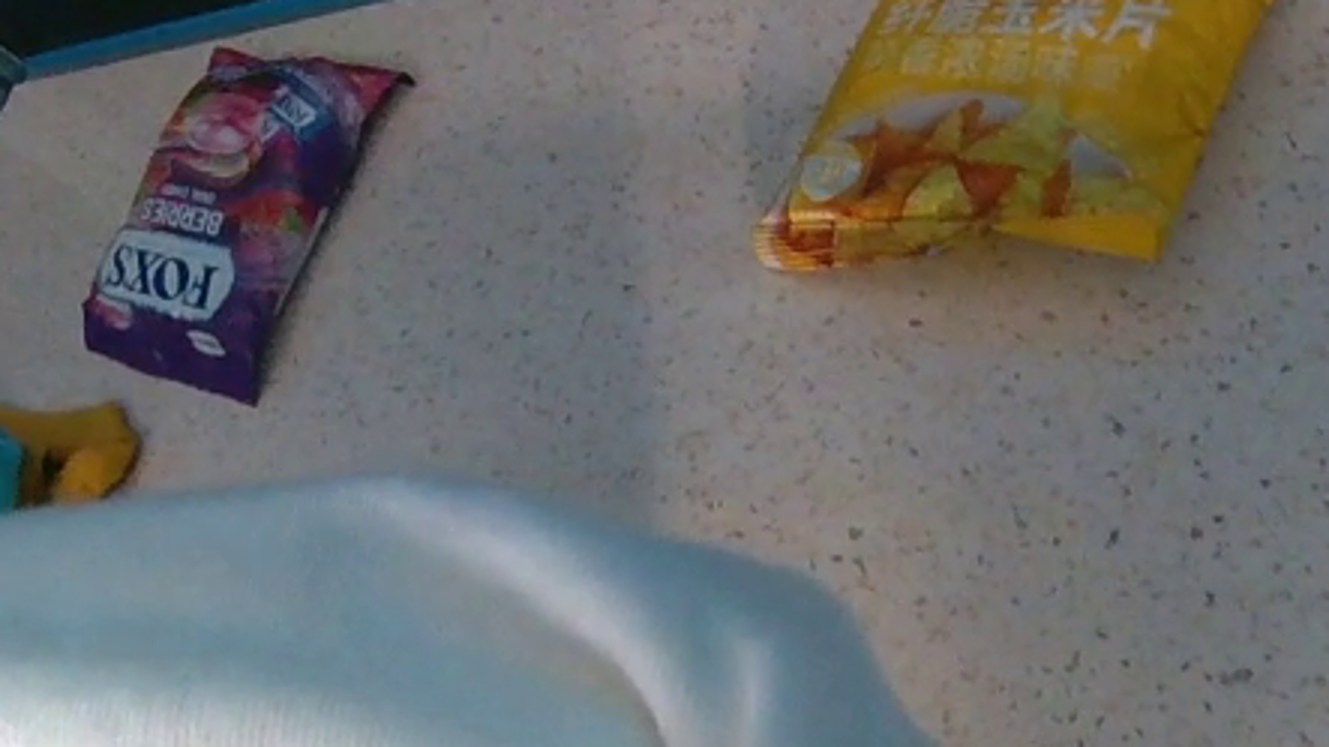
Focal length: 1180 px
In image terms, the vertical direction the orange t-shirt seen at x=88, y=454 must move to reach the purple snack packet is up.
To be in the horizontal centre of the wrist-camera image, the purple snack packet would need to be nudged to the right.
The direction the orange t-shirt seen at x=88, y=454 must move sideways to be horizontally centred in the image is right.
